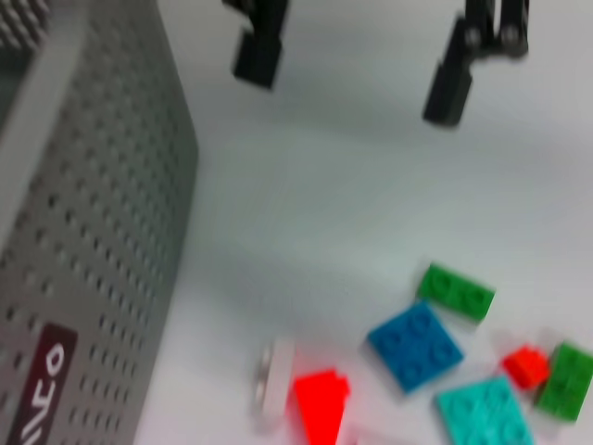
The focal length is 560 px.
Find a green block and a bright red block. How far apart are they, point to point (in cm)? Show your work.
Green block: pixel (454, 290), depth ≈ 25.7 cm
Bright red block: pixel (320, 404), depth ≈ 23.5 cm
Offset in the image plane ≈ 7.6 cm
Depth offset = 25.7 - 23.5 = 2.2 cm
Total distance = √(offset in the image plane² + depth offset²) = √(7.6² + 2.2²) = 7.9 cm
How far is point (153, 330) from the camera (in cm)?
23.8
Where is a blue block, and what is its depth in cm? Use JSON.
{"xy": [416, 346], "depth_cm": 24.7}
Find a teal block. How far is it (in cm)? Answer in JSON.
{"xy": [482, 413], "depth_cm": 23.5}
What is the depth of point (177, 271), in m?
0.271
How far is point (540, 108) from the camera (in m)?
0.304
